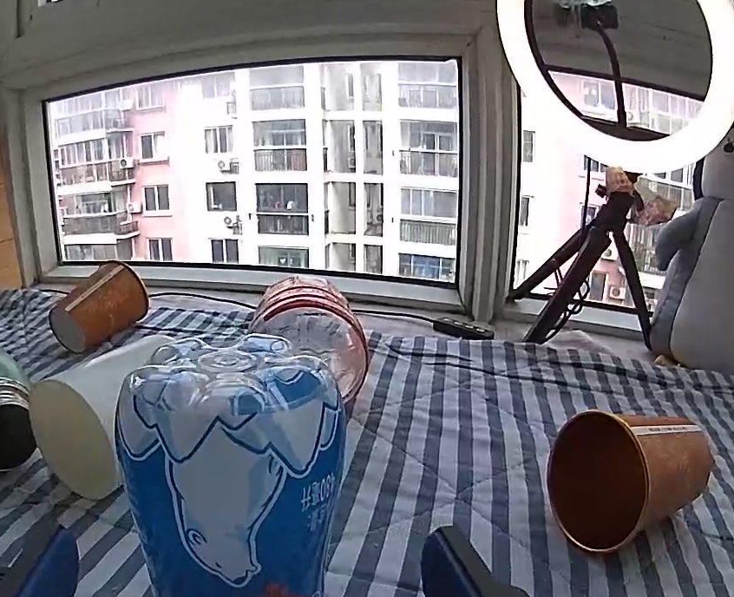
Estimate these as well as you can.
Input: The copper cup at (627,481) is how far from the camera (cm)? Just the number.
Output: 28
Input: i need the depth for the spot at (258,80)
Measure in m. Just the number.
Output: 0.69
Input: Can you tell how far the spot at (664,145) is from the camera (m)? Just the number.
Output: 0.43
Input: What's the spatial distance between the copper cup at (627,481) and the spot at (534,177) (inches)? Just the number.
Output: 17
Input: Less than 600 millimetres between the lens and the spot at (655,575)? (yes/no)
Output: Yes
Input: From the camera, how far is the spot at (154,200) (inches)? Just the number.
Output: 30
